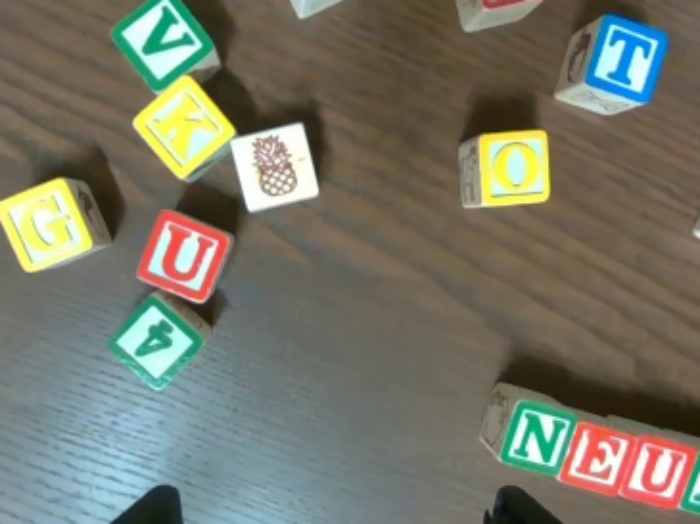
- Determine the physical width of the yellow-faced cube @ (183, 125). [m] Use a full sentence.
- In reality, the yellow-faced cube @ (183, 125) is 0.030m wide.
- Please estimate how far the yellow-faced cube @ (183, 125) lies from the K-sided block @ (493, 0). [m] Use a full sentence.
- The Euclidean distance from the yellow-faced cube @ (183, 125) to the K-sided block @ (493, 0) measures 0.135m.
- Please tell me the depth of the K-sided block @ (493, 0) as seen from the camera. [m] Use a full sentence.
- The distance between the lens and the K-sided block @ (493, 0) is 0.251m.
